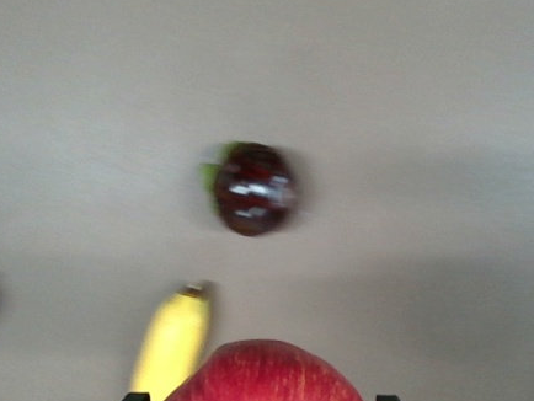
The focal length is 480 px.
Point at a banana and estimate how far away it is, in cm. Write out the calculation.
Location: (177, 331)
Edges: (146, 337), (199, 355)
Apparent span = sqrt((199 - 146)^2 + (355 - 337)^2) = 56 px
Real span: about 4.0 cm
Depth = focal length * real span / apparent span = 480 * 4.0 / 56 = 34.3 cm
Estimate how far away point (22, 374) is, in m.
0.373
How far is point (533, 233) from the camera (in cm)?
35.0
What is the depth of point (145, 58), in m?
0.333
